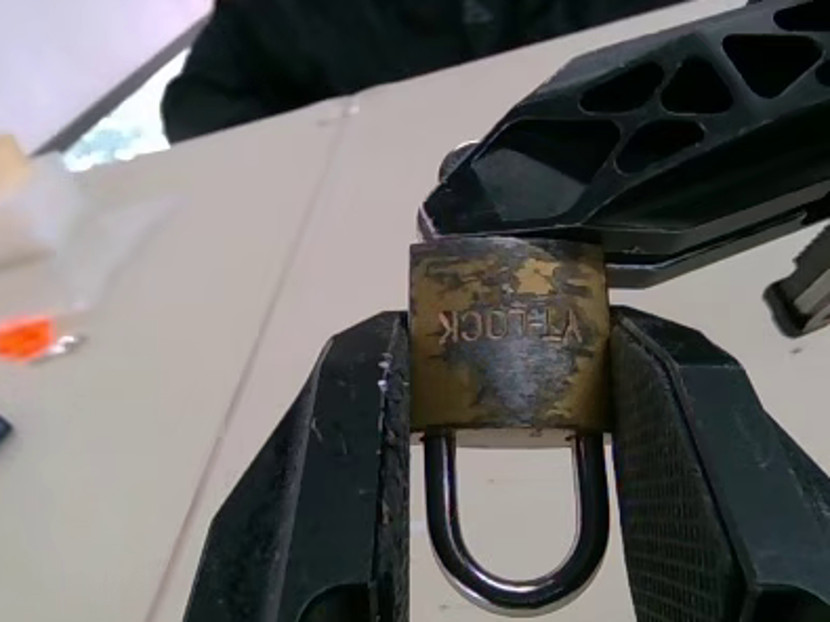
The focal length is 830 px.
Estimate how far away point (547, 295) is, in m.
0.093
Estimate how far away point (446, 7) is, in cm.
88.8
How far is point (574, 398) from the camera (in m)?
0.091
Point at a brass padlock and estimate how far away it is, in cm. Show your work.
Pixel: (507, 312)
Edge pixels: (509, 238), (509, 612)
Size in the image = 612 - 238 = 374 px
Real size ≈ 4.4 cm
Depth = focal length · real size / size in the image = 830 · 4.4 / 374 = 9.8 cm
